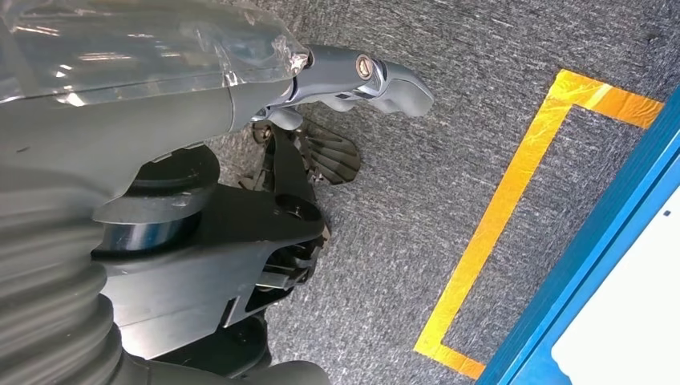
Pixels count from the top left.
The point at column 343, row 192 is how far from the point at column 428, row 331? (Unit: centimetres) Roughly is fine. 37 cm
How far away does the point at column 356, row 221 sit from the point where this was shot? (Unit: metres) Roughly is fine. 0.70 m
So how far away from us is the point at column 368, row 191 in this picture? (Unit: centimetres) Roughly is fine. 67 cm
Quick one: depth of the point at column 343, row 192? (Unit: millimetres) 680 mm
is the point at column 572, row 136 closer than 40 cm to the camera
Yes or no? No
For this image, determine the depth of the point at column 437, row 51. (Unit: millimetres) 580 mm
